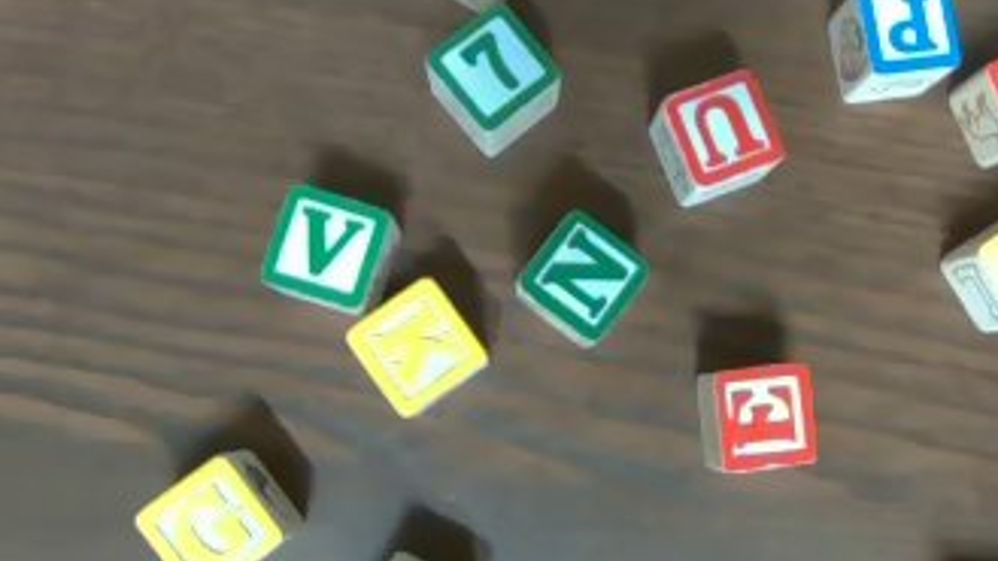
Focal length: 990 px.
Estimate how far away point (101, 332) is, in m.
0.303
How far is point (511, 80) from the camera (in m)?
0.293
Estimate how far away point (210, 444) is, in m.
0.304
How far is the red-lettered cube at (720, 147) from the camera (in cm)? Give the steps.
Actual size ≈ 3.4 cm
Endpoints: (695, 85), (737, 189)
Size in pixels = √((737 − 695)² + (189 − 85)²) = 112 px
Distance = focal length × actual size ÷ size in pixels = 990 × 3.4 ÷ 112 = 30.1 cm
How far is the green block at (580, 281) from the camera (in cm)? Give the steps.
Actual size ≈ 3.2 cm
Endpoints: (549, 323), (615, 236)
Size in pixels = √((615 − 549)² + (323 − 236)²) = 109 px
Distance = focal length × actual size ÷ size in pixels = 990 × 3.2 ÷ 109 = 29.1 cm
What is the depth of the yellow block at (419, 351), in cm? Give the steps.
Actual size ≈ 3.1 cm
Endpoints: (385, 303), (448, 392)
Size in pixels = √((448 − 385)² + (392 − 303)²) = 109 px
Distance = focal length × actual size ÷ size in pixels = 990 × 3.1 ÷ 109 = 28.2 cm
